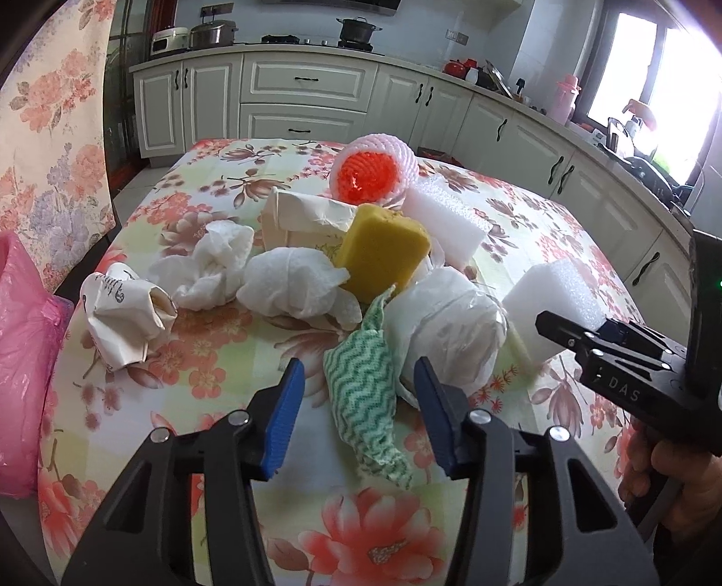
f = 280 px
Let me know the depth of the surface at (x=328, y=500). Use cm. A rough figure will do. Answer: 12 cm
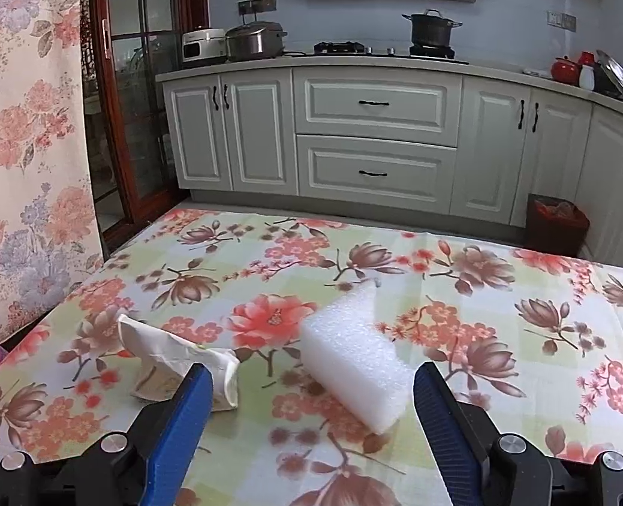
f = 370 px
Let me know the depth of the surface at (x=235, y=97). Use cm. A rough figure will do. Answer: 168 cm
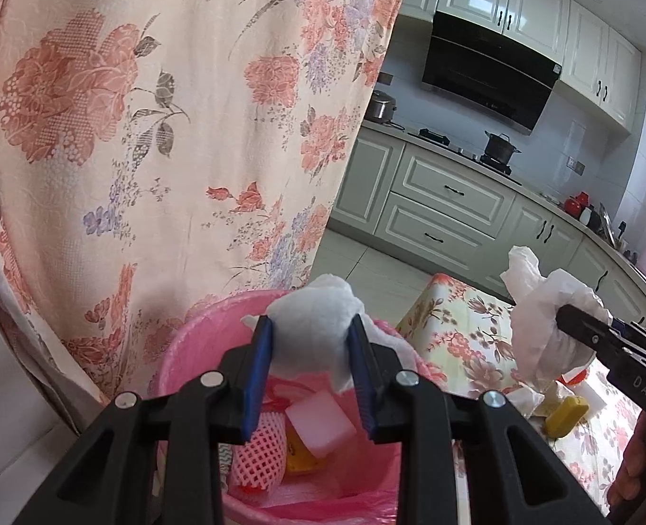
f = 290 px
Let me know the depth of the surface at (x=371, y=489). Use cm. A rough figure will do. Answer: 23 cm
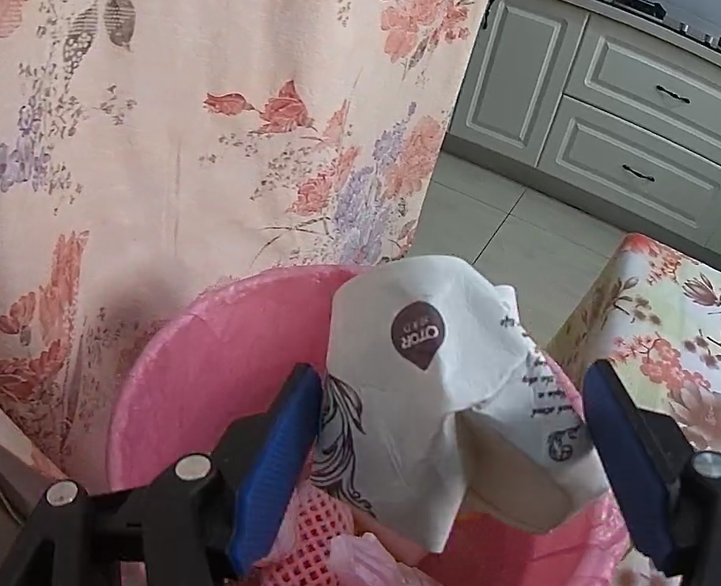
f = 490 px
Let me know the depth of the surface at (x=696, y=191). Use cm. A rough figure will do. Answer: 142 cm
